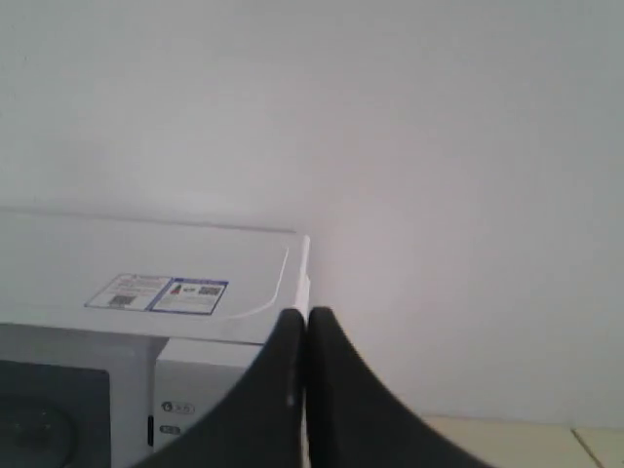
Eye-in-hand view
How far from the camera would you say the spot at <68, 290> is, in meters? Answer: I'd estimate 0.366 m.
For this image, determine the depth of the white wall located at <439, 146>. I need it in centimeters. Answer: About 54.1 cm from the camera.
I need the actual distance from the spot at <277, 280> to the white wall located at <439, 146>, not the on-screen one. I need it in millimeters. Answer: Estimated: 252 mm.
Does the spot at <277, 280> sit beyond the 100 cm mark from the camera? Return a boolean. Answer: False
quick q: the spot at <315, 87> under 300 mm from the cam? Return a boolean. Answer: False
